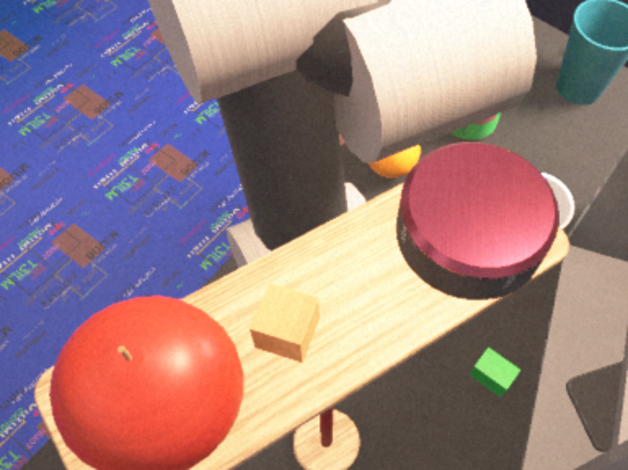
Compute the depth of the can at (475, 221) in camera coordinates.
0.328 m

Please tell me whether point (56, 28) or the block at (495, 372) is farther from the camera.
point (56, 28)

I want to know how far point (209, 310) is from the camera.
0.344 m

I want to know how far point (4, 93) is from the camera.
1.854 m

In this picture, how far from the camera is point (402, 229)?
0.340 m

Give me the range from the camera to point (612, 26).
0.791 m

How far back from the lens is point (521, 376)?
0.646 m

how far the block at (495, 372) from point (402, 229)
0.341 m

